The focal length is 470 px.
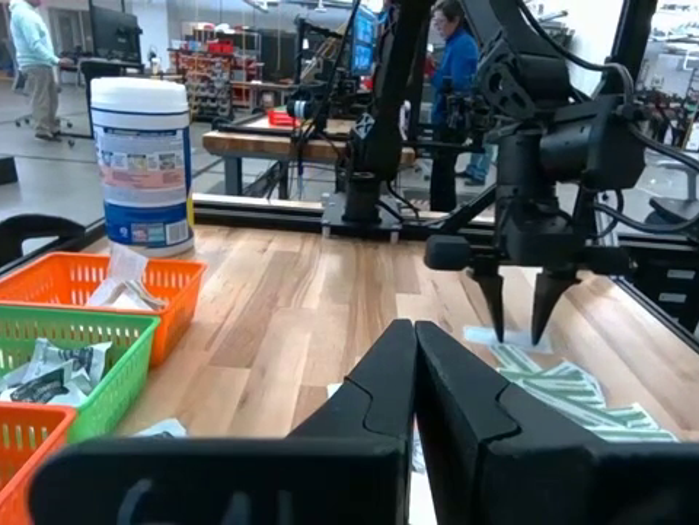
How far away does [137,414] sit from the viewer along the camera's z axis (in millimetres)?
354

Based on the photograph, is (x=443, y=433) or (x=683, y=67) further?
(x=683, y=67)

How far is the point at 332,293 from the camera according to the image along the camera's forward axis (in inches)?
22.21

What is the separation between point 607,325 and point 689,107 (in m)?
4.071

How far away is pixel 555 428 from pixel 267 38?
14.979 feet

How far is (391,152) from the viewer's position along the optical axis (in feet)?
2.321

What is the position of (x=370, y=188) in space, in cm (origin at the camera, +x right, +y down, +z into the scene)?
(3.4, -11.5, 74.4)

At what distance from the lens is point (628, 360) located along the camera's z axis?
459mm

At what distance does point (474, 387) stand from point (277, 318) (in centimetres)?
44.0

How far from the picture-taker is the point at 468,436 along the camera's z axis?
0.207ft

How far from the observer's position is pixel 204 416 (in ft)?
1.164

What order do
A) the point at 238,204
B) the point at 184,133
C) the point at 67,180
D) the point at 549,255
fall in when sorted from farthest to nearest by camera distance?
the point at 67,180 > the point at 238,204 > the point at 184,133 > the point at 549,255

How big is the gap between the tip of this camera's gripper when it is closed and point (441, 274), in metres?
0.542

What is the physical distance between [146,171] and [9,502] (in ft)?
1.439

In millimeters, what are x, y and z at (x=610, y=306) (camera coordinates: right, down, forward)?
(329, 56, 572)

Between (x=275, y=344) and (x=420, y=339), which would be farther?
(x=275, y=344)

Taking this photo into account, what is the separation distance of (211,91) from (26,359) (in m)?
4.353

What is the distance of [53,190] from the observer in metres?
3.762

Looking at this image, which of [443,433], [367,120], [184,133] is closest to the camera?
[443,433]

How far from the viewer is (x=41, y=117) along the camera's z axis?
4.547 m

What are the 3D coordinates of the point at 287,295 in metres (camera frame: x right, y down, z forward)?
(-0.071, 0.038, 0.554)

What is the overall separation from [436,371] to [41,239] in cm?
67.8

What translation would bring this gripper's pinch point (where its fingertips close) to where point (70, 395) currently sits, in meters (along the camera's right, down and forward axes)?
(-0.209, 0.072, 0.226)

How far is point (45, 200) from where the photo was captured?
3481mm

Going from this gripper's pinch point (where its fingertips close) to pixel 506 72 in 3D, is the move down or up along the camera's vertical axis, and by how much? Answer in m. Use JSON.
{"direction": "up", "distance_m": 0.188}

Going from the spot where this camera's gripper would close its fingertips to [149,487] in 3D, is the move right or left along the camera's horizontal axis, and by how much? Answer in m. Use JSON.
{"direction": "left", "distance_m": 0.031}
